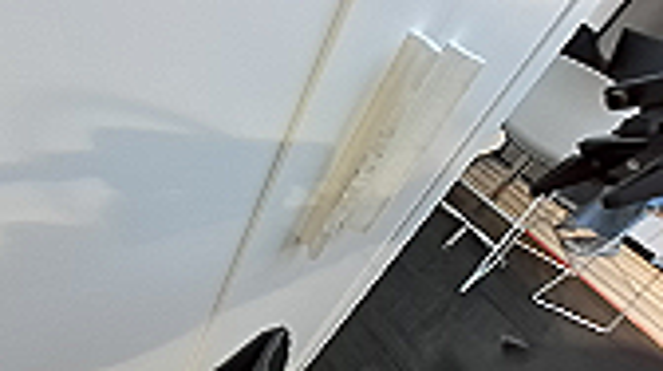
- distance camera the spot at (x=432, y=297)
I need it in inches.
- 69.8in.
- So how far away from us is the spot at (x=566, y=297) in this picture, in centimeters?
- 224.5cm.
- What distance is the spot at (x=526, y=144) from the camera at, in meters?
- 1.653m.
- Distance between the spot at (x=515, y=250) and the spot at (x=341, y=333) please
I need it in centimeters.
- 166.5cm.
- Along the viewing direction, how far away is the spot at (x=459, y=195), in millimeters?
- 2699mm.
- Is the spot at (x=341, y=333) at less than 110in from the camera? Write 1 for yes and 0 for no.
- 1
